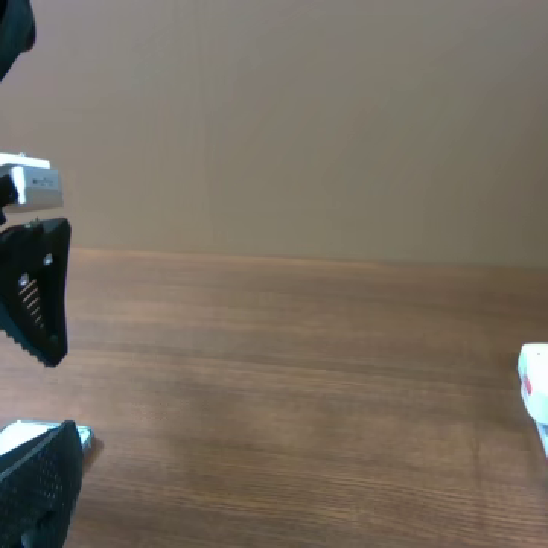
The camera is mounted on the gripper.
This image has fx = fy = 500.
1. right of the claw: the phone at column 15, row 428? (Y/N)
N.
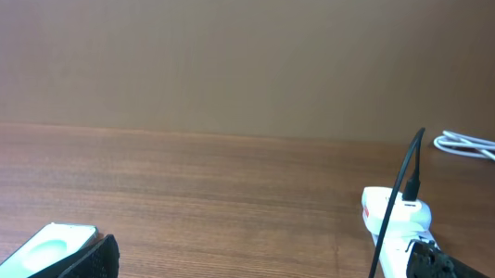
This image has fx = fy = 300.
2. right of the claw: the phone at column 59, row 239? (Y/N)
N.
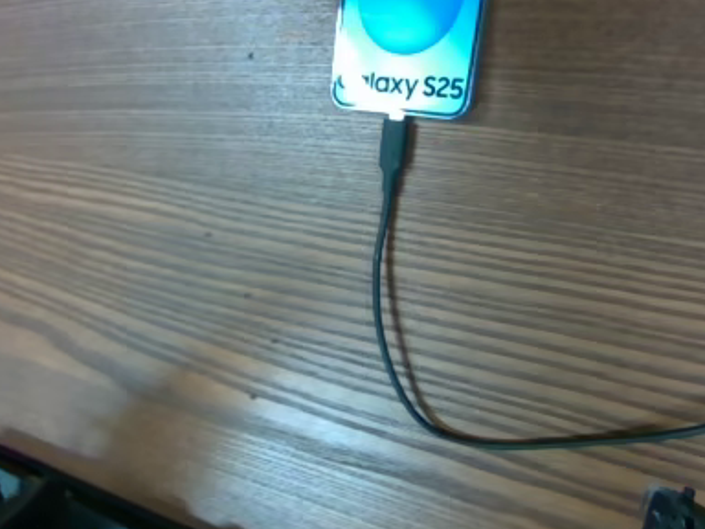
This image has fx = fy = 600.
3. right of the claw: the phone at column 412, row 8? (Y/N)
Y.
